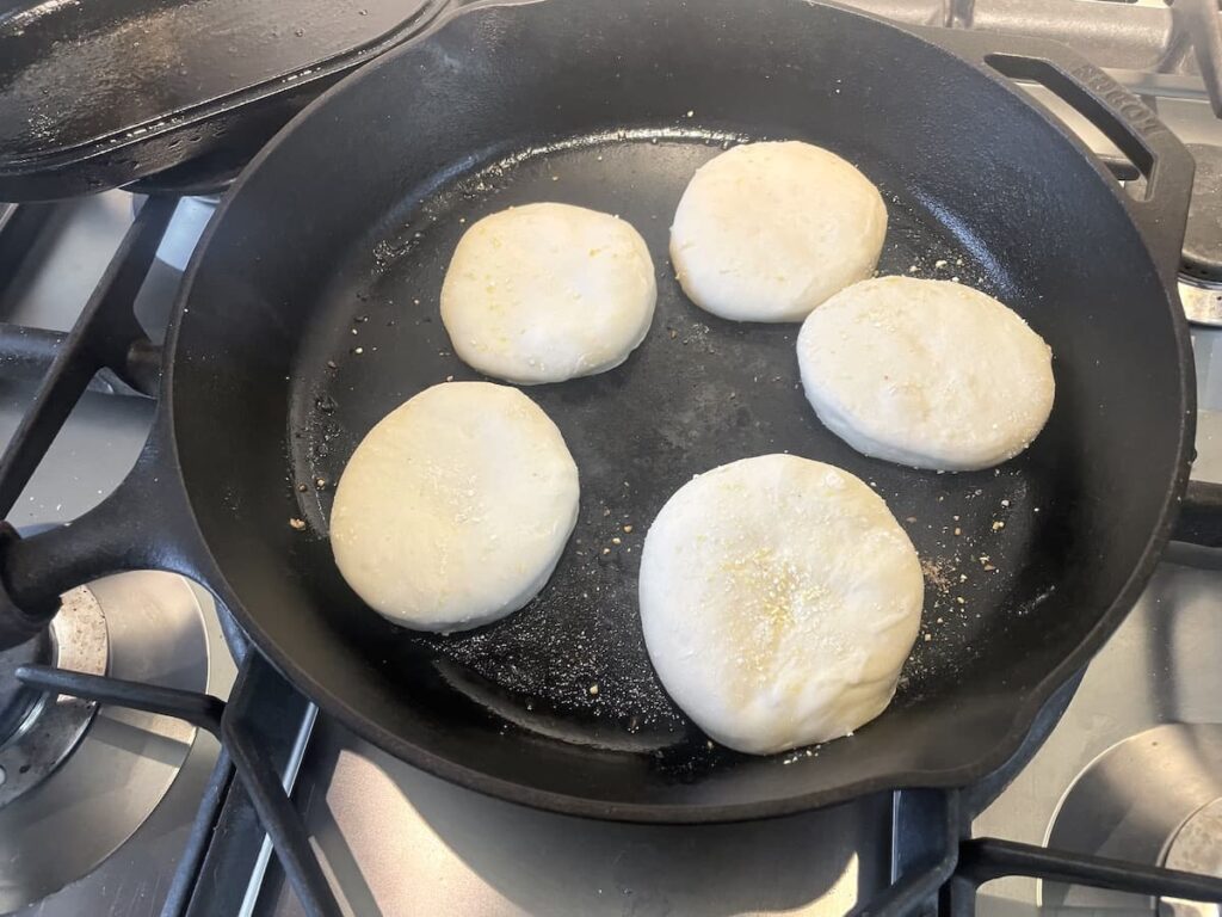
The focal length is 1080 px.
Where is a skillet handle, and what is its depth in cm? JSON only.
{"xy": [1108, 118], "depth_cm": 36.0}
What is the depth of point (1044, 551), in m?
0.357
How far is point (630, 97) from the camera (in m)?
0.446
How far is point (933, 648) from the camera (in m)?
0.348
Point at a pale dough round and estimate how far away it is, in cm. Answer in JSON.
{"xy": [777, 602], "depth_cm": 33.1}
